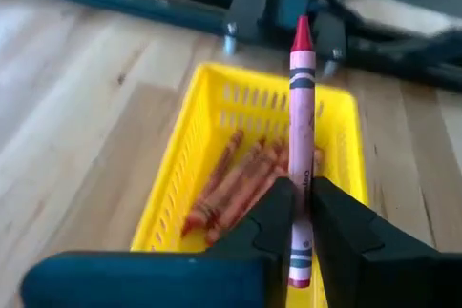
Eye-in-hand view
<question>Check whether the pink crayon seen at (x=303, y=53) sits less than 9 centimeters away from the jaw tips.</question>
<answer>Yes</answer>
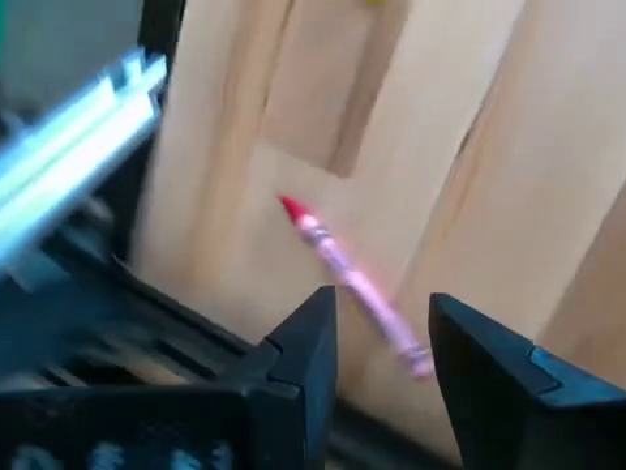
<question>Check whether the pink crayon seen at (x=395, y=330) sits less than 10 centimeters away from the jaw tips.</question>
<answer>Yes</answer>
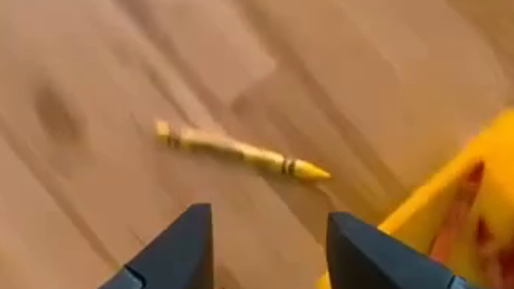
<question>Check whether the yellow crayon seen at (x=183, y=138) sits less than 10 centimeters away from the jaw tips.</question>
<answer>No</answer>
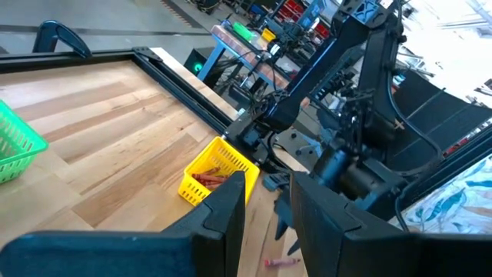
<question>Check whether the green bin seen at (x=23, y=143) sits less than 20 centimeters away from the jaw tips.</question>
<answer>No</answer>
